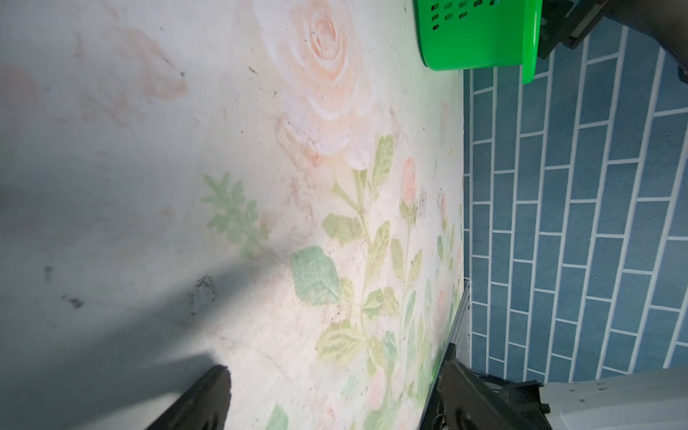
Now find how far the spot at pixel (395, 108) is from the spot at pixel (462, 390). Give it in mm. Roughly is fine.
203 mm
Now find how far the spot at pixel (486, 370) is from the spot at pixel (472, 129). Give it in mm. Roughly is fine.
610 mm
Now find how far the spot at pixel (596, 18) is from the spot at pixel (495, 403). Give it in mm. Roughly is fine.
391 mm
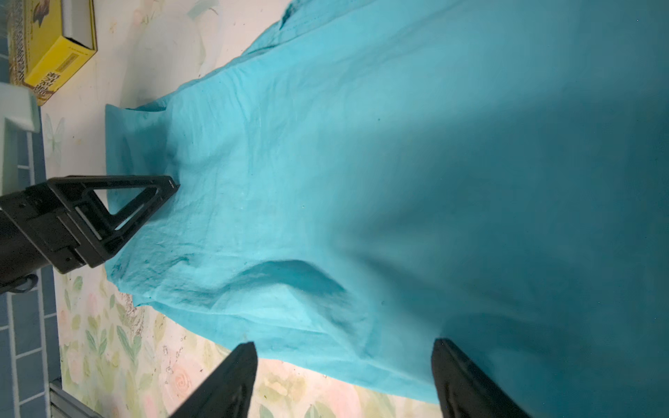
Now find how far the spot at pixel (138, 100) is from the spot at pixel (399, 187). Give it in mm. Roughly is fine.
386 mm
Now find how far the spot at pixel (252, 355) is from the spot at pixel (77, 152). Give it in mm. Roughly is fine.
564 mm
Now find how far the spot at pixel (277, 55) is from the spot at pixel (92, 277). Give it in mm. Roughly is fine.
511 mm
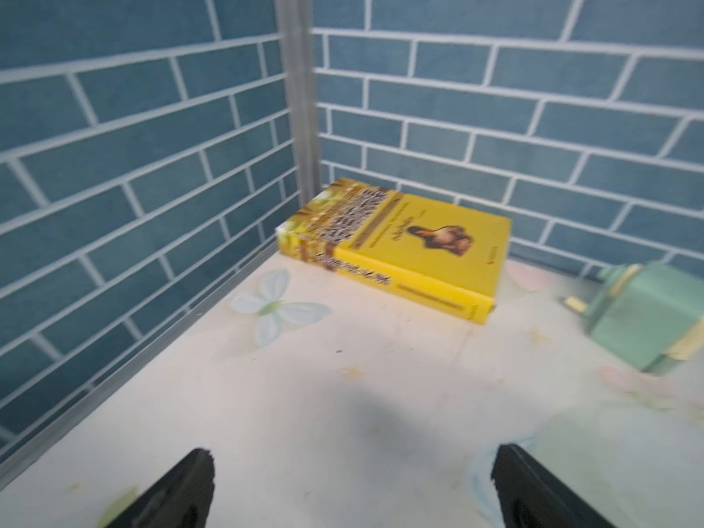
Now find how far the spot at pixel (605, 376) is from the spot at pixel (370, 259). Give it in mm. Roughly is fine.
250 mm
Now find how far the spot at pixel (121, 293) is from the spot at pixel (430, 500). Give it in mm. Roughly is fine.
350 mm
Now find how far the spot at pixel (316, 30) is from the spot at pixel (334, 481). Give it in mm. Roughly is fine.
445 mm
